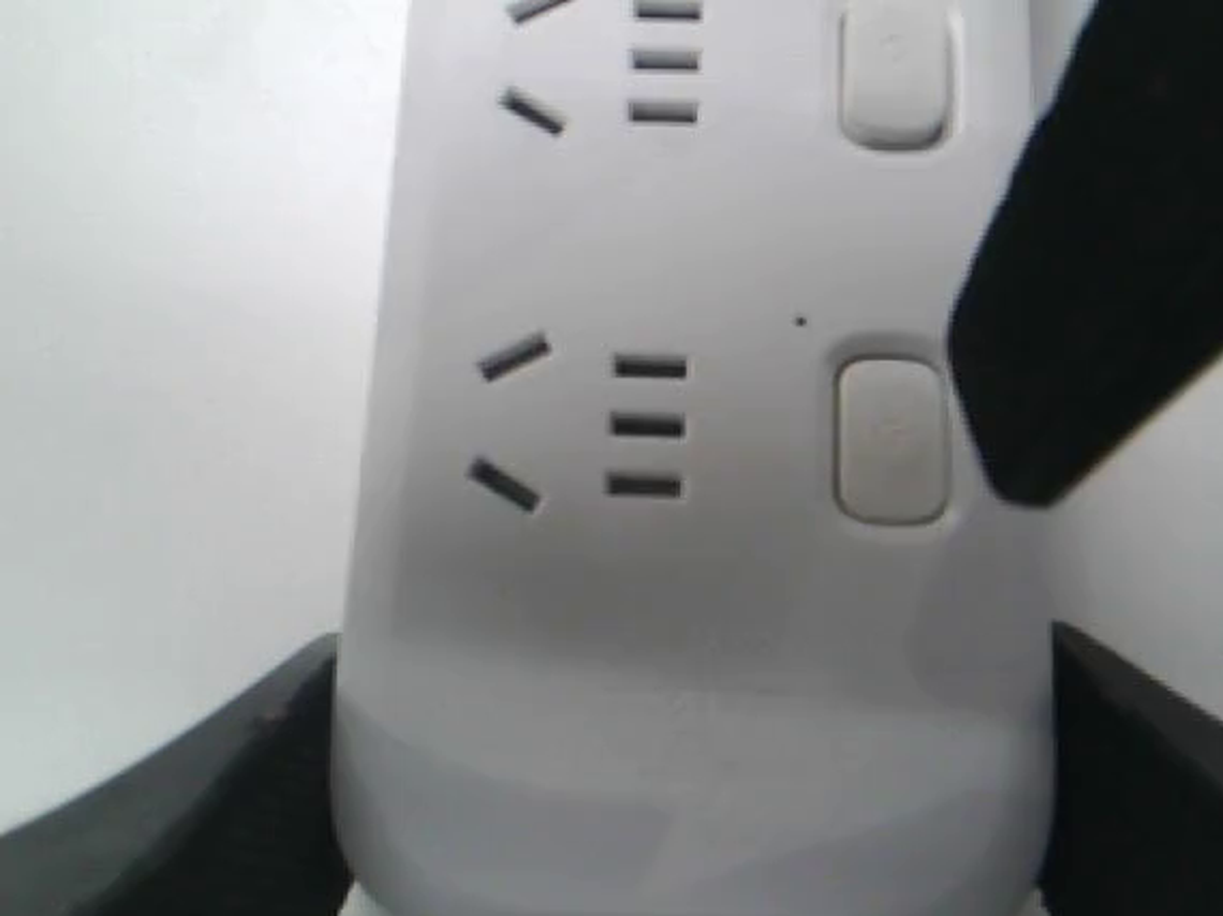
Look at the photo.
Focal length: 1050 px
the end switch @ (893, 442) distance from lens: 10.3 centimeters
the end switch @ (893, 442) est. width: 1.1 centimeters
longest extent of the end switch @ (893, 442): 1.7 centimeters
